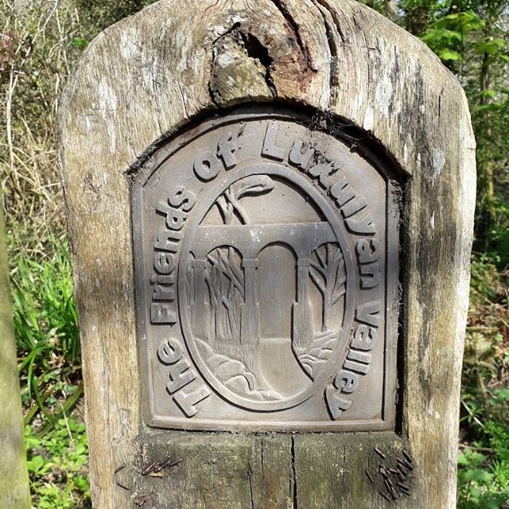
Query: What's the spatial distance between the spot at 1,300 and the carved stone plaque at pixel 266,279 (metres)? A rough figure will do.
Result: 0.15 metres
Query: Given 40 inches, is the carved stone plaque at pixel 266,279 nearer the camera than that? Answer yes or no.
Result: yes
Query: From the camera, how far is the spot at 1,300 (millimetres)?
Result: 389 millimetres
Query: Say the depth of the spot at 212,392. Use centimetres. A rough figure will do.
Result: 43 centimetres
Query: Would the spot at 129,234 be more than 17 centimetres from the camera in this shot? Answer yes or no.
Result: yes
